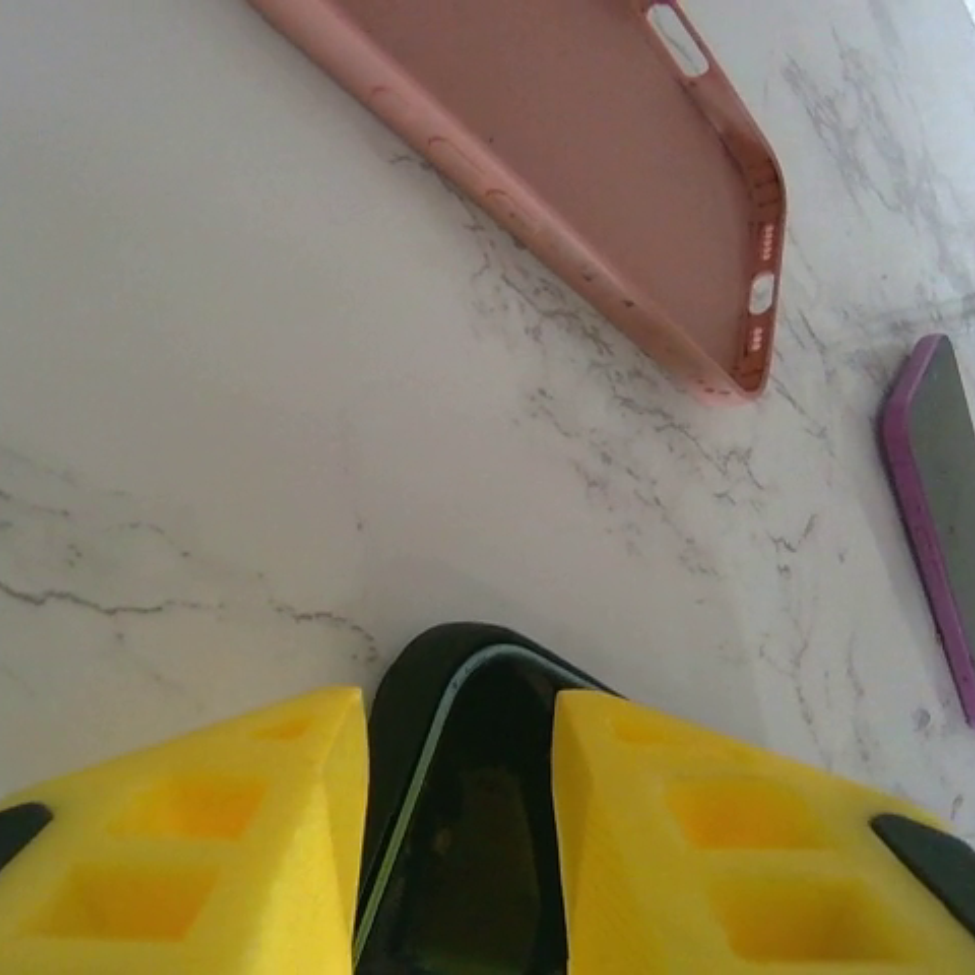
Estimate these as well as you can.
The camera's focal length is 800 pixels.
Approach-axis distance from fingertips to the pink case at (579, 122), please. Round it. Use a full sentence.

The axial distance from the jaws to the pink case at (579, 122) is 11cm.

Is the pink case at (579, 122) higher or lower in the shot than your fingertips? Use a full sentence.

In the shot, the pink case at (579, 122) appears higher than the fingertips.

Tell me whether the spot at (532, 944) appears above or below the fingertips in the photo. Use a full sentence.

In the photo, the spot at (532, 944) is below the fingertips.

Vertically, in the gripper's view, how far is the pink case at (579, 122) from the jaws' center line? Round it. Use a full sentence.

On the wrist cam picture, the pink case at (579, 122) is away from where the fingers aim, vertically, by 6cm up.

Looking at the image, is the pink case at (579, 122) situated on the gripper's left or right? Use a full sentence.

To bring the tool in line with the pink case at (579, 122), nudge it right.

